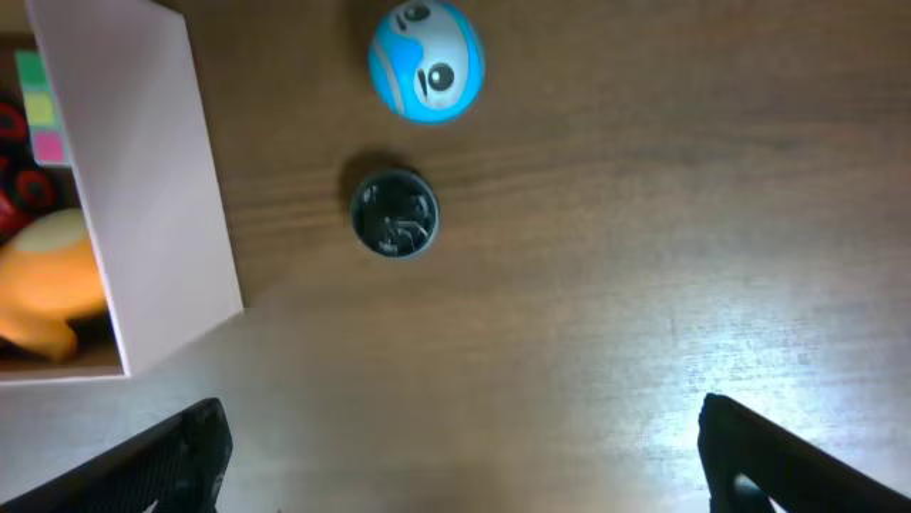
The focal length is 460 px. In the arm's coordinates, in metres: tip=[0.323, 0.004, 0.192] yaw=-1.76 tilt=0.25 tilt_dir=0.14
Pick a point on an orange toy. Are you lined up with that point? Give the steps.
Orange toy: pixel (51, 291)
Going straight down, the gripper lands at: (479, 250)
Error right in the image ≈ -0.223 m
Error up in the image ≈ -0.013 m
Image right, in the arm's axes = (cos(yaw), sin(yaw)) = (cos(-1.76), sin(-1.76)) = (-0.188, -0.982)
Image up, in the arm's axes = (-sin(yaw), cos(yaw)) = (0.982, -0.188)
Move = error right × image right + error up × image up = -0.223 × (-0.188, -0.982) + (-0.013) × (0.982, -0.188) = (0.029, 0.221) m
Target = tip + move = (0.323, 0.004) + (0.029, 0.221) = (0.352, 0.225) m
Distance to move = √(0.029² + 0.221²) = 0.223 m
Lined up (within 0.02 m)? 0.223 ≥ 0.02, so no
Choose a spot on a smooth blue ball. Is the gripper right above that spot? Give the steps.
Smooth blue ball: pixel (424, 47)
Going straight down, the gripper lands at: (479, 250)
Error right in the image ≈ -0.024 m
Error up in the image ≈ 0.106 m
Image right, in the arm's axes = (cos(yaw), sin(yaw)) = (cos(-1.76), sin(-1.76)) = (-0.188, -0.982)
Image up, in the arm's axes = (-sin(yaw), cos(yaw)) = (0.982, -0.188)
Move = error right × image right + error up × image up = -0.024 × (-0.188, -0.982) + 0.106 × (0.982, -0.188) = (0.109, 0.004) m
Target = tip + move = (0.323, 0.004) + (0.109, 0.004) = (0.432, 0.008) m
Distance to move = √(0.109² + 0.004²) = 0.109 m
Lined up (within 0.02 m)? 0.109 ≥ 0.02, so no
